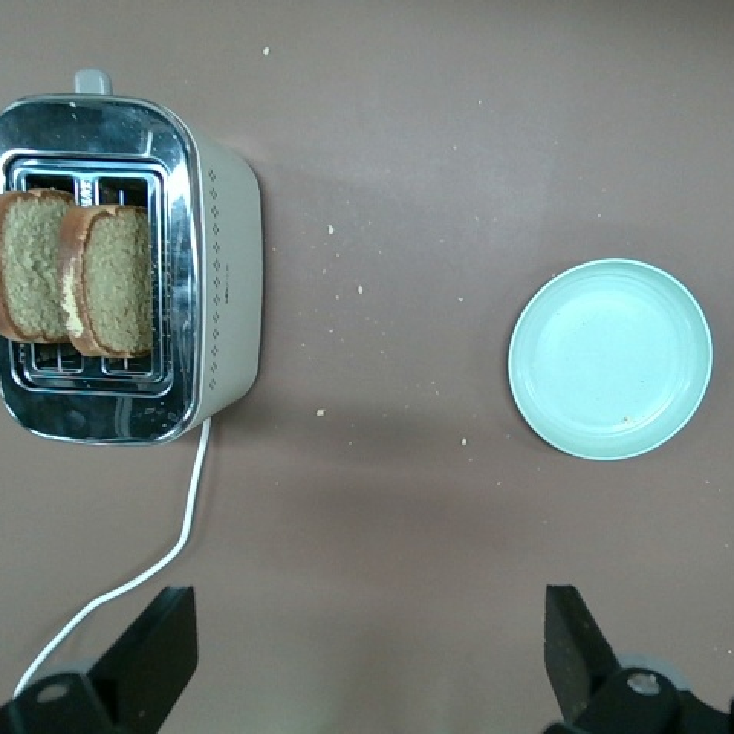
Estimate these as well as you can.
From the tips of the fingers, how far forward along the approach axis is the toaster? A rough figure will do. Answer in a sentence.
The gripper's remaining advance to be level with the toaster is 25cm.

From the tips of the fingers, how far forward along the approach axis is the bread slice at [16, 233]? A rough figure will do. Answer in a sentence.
The gripper's remaining advance to be level with the bread slice at [16, 233] is 23cm.

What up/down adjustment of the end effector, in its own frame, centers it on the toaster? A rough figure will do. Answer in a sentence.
The TCP, moving up or down in the tool frame to center on the toaster, needs to go 20cm up.

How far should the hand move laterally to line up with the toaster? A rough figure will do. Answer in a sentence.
I need to move sideways to line up with the toaster, and the move is 21cm left.

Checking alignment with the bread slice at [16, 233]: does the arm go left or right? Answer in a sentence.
For alignment with the bread slice at [16, 233], the direction of travel is left.

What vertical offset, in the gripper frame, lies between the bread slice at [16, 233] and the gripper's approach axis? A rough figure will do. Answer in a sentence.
In the wrist view, the vertical jog that puts the tool tip in line with the bread slice at [16, 233] is 13cm up.

